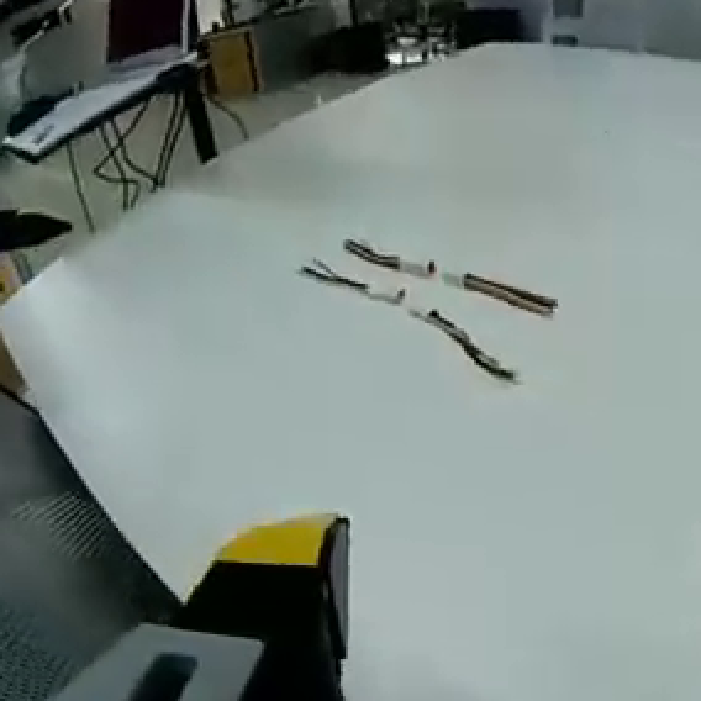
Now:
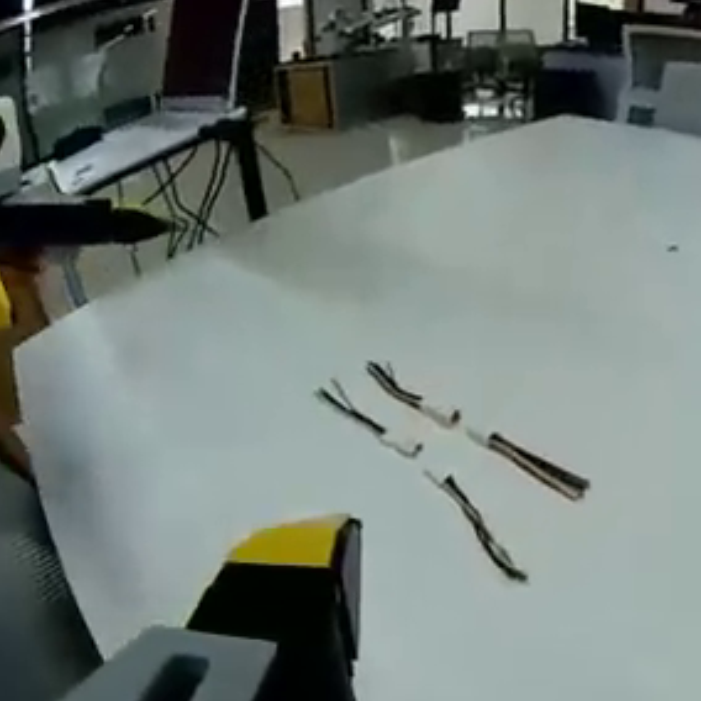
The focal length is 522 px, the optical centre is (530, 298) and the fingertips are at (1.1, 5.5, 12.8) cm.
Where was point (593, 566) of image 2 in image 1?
[578, 377]
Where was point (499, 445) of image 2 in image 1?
[473, 282]
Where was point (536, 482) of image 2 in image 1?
[510, 306]
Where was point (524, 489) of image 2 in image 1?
[500, 312]
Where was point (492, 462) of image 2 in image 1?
[469, 298]
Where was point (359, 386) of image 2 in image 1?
[339, 259]
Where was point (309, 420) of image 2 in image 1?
[295, 292]
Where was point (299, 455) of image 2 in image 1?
[291, 326]
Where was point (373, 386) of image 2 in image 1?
[352, 257]
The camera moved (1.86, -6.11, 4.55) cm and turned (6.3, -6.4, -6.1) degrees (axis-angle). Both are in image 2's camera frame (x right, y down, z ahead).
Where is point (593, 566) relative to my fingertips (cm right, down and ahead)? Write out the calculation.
In image 1: (578, 377)
Lens distortion: too large to triangulate
Estimated depth ≈ 23.2 cm
Right of the camera ≈ 3.1 cm
Down from the camera ≈ 13.2 cm
From the fingertips = (right, down, depth) - fingertips = (3.1, 13.2, 23.2) - (1.1, 5.5, 12.8) = (2.0, 7.7, 10.4) cm
Would the fingertips close on that exact spot? no
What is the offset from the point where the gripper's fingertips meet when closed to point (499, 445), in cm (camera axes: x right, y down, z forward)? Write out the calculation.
In image 1: (473, 282)
Lens distortion: small
Without the rotation = (473, 282) rotated by (-6.3, 6.4, 6.1) degrees = (530, 337)
Shift in y = 337 - 445 = -108 px
Pixels from centre = 337 - 298 = 39 px
Depth = (focal length * move down - pixels from centre * move ahead) / shift = (522 * (-6.11) - 39 * 4.55) / (-108) = (-3189.42 - 177.45) / (-108) = -3366.87 / (-108) = 31.2 cm
Right of the camera ≈ -1.9 cm
Down from the camera ≈ 9.0 cm
From the fingertips = (right, down, depth) - fingertips = (-1.9, 9.0, 31.2) - (1.1, 5.5, 12.8) = (-3.0, 3.5, 18.4) cm
Would the fingertips close on that exact spot? no
